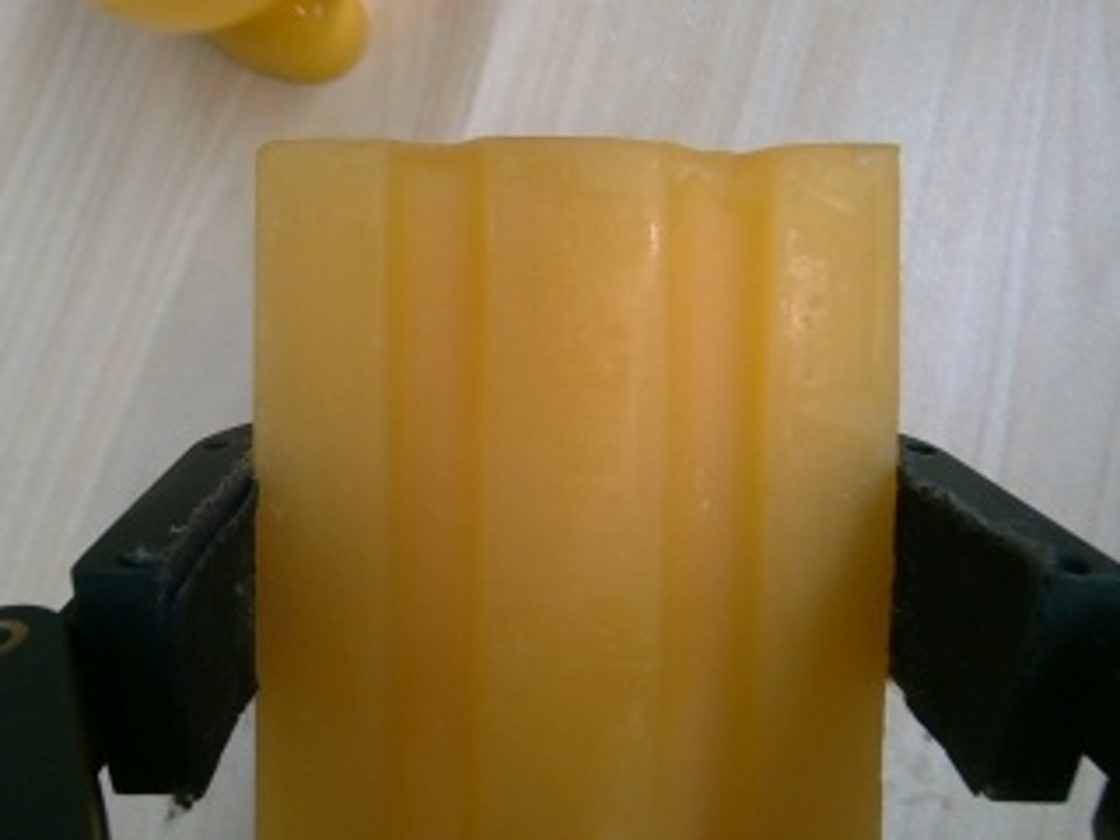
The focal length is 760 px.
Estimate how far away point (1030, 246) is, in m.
0.160
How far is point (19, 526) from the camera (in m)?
0.173
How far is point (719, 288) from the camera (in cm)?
7.5
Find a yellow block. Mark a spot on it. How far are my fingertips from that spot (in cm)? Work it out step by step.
Where the fingertips would meet: at (555, 470), depth ~ 11.4 cm
Yellow block: at (575, 421), depth ~ 7.3 cm
Forward = object depth - fingertip depth = 7.3 - 11.4 = -4.1 cm
Right of the fingertips ~ -0.1 cm
Down from the fingertips ~ -0.7 cm
Total distance = sqrt(forward**2 + right**2 + down**2) = sqrt((-4.1)**2 + (-0.1)**2 + (-0.7)**2) = 4.2 cm
